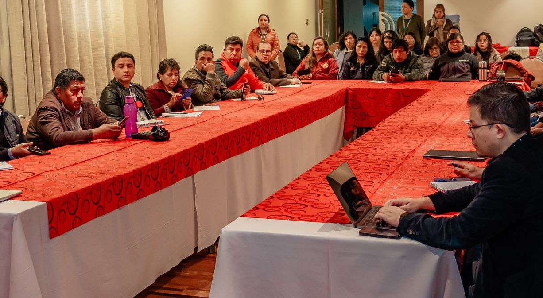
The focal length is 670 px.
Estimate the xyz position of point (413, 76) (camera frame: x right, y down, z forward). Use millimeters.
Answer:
(1554, -796, 7426)

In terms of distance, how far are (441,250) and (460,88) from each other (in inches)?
189

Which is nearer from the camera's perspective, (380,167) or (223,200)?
(380,167)

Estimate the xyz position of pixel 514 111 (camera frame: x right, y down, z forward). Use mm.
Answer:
(699, -110, 1973)

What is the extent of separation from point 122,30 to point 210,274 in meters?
4.19

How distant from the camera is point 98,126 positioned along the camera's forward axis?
444 centimetres

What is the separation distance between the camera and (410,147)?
3.61 meters

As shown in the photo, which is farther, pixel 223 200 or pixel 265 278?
pixel 223 200

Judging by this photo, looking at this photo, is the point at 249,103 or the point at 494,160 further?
the point at 249,103

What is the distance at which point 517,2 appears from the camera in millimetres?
13912

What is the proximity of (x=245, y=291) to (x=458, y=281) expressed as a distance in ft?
2.26

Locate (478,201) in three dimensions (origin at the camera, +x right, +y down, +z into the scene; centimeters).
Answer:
(58, 15, 194)

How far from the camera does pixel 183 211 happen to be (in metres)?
3.85

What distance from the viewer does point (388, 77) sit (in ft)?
24.3

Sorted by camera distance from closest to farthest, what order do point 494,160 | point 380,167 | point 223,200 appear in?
point 494,160, point 380,167, point 223,200

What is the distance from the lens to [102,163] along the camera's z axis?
341cm

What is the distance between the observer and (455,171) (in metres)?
2.83

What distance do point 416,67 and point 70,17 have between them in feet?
12.4

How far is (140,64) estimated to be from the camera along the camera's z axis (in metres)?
7.70

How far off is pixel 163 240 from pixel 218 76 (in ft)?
9.47

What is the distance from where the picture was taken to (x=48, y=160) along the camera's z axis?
11.4 feet

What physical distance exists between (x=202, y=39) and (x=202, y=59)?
12.1ft

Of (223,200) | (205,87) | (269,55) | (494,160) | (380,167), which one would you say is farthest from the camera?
(269,55)
